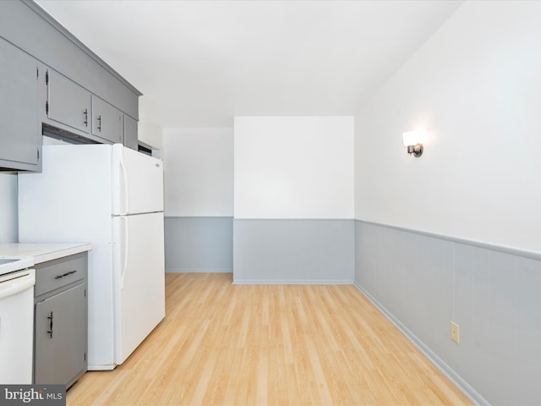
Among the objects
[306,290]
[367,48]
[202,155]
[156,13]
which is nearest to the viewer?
[156,13]

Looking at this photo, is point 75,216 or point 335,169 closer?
point 75,216

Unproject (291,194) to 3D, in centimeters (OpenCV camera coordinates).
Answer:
(31, -12, 421)

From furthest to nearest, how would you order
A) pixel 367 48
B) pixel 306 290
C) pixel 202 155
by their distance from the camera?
pixel 202 155, pixel 306 290, pixel 367 48

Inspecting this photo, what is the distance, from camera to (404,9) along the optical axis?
184 cm

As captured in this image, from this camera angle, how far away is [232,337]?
8.39 ft

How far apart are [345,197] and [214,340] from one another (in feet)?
8.88

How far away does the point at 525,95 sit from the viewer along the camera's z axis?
4.58 ft

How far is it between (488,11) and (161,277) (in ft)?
10.7

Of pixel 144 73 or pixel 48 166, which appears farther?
pixel 144 73

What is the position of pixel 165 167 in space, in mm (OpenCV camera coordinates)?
(-1807, -602, 4801)

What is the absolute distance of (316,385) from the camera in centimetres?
188

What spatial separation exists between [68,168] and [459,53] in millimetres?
2812

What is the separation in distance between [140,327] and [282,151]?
288 centimetres

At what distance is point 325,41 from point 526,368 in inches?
93.9

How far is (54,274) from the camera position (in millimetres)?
1686

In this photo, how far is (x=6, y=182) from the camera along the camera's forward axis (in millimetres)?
2035

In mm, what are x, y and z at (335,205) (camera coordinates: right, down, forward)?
(975, 45, 4215)

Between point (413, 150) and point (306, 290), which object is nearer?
point (413, 150)

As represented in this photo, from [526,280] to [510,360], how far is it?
1.50ft

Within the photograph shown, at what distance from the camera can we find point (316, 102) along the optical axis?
3.59 m

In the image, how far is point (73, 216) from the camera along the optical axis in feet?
6.64

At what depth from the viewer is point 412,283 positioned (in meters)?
2.46
